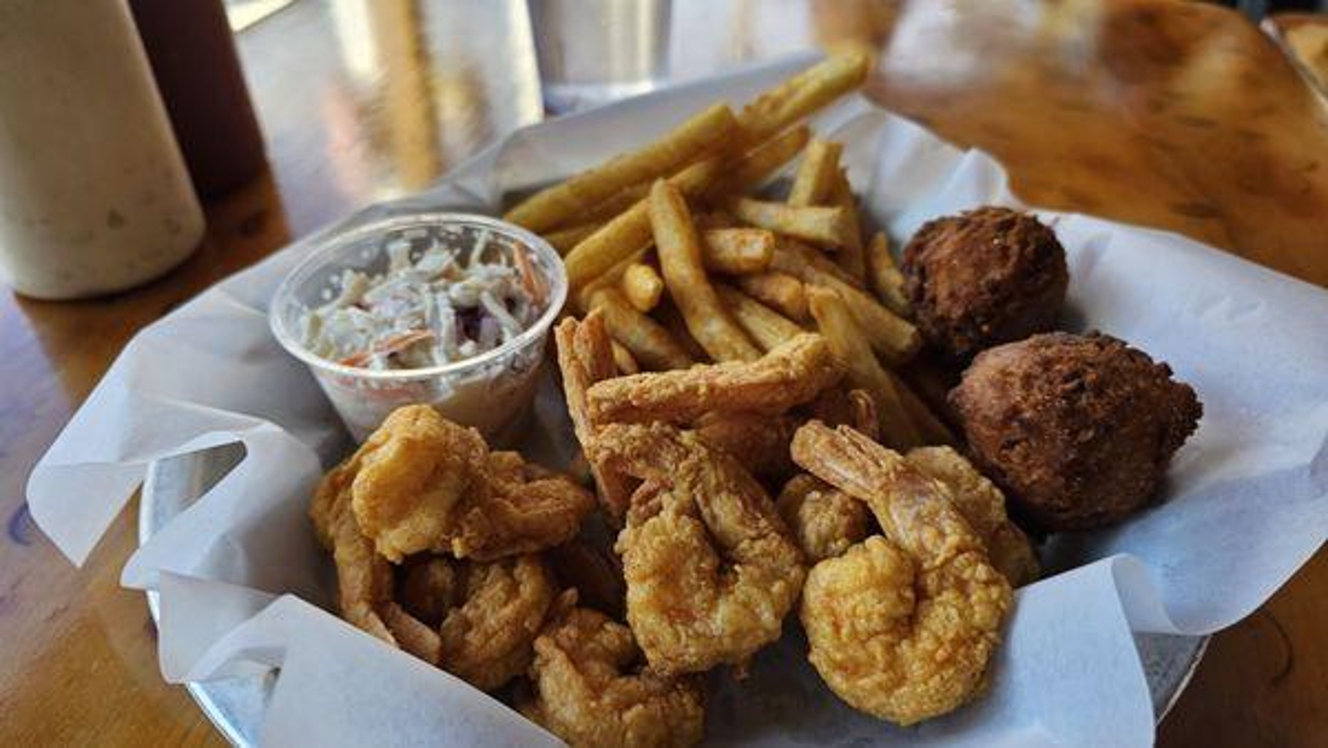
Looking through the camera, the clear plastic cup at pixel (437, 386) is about 35.4 centimetres away.
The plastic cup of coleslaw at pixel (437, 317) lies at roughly 36.9 centimetres from the camera.
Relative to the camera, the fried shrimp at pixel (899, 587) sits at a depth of 28.5 centimetres.
